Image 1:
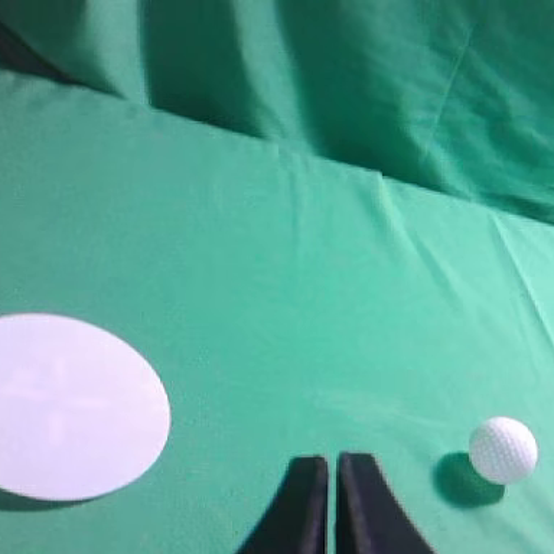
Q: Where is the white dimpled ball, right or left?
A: right
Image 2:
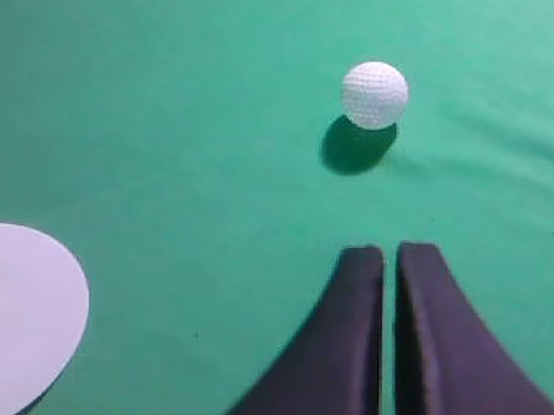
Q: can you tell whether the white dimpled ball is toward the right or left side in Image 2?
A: right
